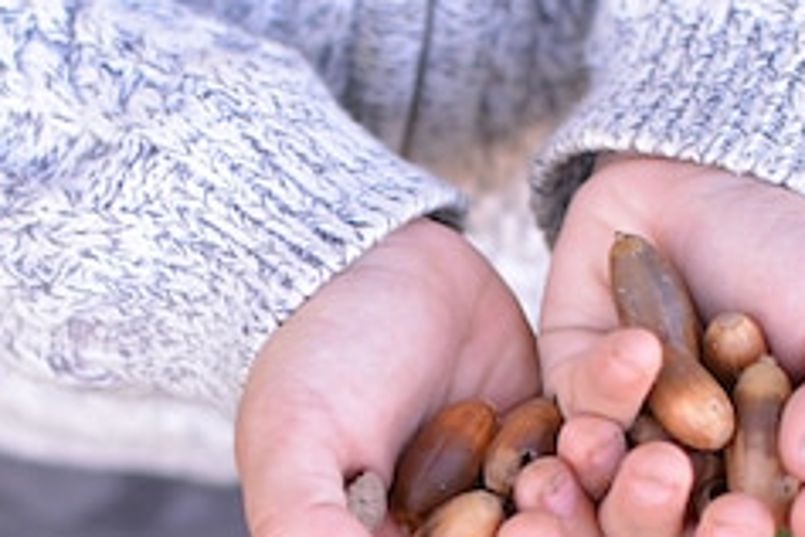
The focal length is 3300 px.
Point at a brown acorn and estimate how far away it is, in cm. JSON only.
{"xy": [762, 436], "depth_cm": 64.1}
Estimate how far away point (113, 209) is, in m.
0.681
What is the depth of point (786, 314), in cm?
65.8
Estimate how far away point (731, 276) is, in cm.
66.8
